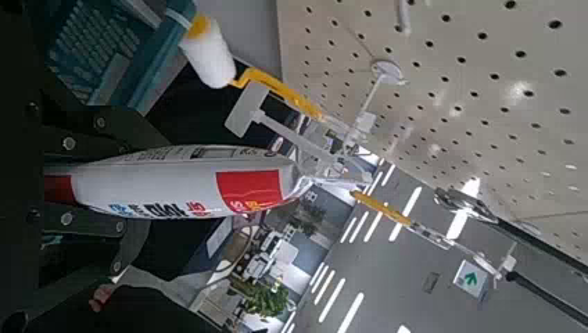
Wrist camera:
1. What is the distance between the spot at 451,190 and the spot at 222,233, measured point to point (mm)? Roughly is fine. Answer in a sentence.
The direct distance between the spot at 451,190 and the spot at 222,233 works out to 1556 millimetres.
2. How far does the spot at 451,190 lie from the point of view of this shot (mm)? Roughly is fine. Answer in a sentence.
In this image, the depth of the spot at 451,190 is roughly 279 millimetres.
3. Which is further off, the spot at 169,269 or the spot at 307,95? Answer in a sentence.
Seen from the camera, of the spot at 169,269 and the spot at 307,95 the further one is the spot at 169,269.
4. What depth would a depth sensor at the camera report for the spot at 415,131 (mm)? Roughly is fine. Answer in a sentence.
The distance between the lens and the spot at 415,131 is 378 millimetres.
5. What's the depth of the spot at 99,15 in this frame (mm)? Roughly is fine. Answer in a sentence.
In this image, the depth of the spot at 99,15 is roughly 373 millimetres.
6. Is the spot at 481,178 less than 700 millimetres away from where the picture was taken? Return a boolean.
true
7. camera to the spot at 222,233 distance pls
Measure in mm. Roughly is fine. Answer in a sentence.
The spot at 222,233 has a depth from the camera of 1691 millimetres.
